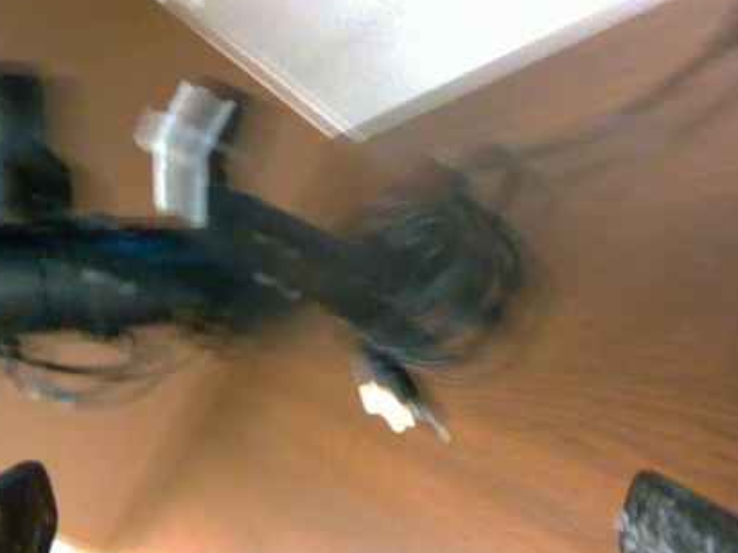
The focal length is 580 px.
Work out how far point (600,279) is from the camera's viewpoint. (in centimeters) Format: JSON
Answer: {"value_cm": 39.3}
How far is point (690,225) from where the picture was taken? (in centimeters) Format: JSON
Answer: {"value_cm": 36.0}
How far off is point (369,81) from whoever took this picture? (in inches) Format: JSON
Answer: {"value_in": 34.3}
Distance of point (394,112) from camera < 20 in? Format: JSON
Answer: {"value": false}
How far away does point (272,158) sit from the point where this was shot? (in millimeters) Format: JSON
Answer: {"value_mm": 1021}
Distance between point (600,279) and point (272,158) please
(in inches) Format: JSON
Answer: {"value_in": 29.0}
